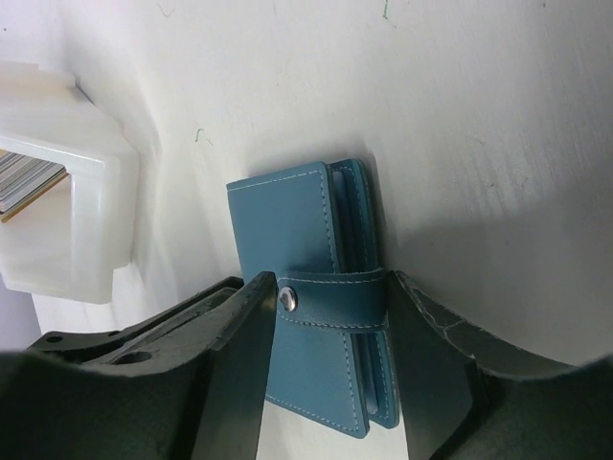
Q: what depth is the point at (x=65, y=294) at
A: The camera is 301 millimeters from the point at (x=65, y=294).
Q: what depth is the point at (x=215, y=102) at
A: The camera is 215 millimeters from the point at (x=215, y=102).
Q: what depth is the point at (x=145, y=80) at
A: The camera is 268 millimeters from the point at (x=145, y=80).
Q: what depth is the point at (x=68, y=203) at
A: The camera is 368 millimeters from the point at (x=68, y=203).
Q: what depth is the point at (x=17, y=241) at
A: The camera is 327 millimeters from the point at (x=17, y=241).
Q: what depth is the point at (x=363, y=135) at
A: The camera is 150 millimeters from the point at (x=363, y=135).
